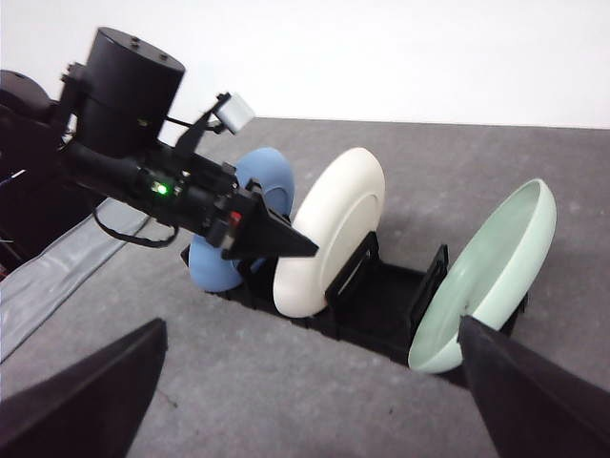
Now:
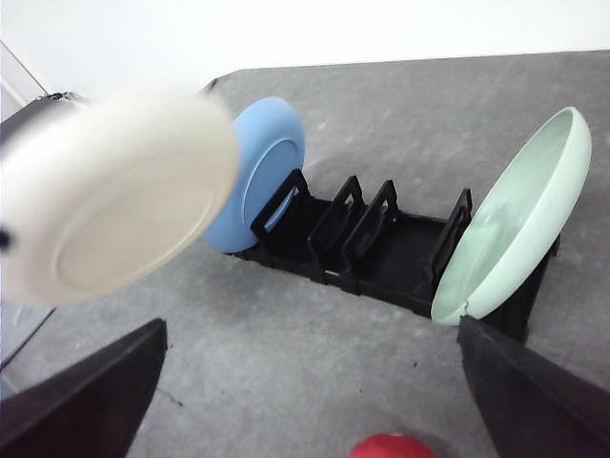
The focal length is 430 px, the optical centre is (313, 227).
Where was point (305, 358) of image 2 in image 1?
[282, 401]
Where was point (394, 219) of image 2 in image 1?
[374, 269]
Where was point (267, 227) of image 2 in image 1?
[252, 268]
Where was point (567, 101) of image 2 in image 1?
[535, 171]
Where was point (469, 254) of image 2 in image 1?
[444, 306]
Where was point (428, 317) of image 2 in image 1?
[405, 364]
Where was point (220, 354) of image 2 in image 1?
[196, 394]
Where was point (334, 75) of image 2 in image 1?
[322, 130]
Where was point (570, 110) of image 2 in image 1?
[537, 181]
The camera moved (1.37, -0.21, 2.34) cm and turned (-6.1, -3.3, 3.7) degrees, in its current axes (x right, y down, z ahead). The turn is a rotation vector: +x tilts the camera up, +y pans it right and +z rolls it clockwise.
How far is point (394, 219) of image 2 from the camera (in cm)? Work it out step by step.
In image 1: (374, 269)
Lens distortion: small
Corrected for the turn = (374, 269) rotated by (6.1, 3.3, -3.7) degrees = (400, 218)
Disparity in x = 400 - 394 = 6 px, too small to triangulate
Depth by eye ≈ 52.6 cm
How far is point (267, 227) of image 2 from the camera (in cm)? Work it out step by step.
In image 1: (252, 268)
Lens distortion: small
Corrected for the turn = (252, 268) rotated by (6.1, 3.3, -3.7) degrees = (279, 225)
Disparity in x = 279 - 267 = 12 px
Pixels from centre = 279 - 313 = -34 px
Depth = (focal length · move right - pixels from centre · move ahead) / disparity = (430 · 1.37 - (-34) · 2.34) / 12 = (589.1 - (-79.56)) / 12 = 668.66 / 12 = 55.7 cm
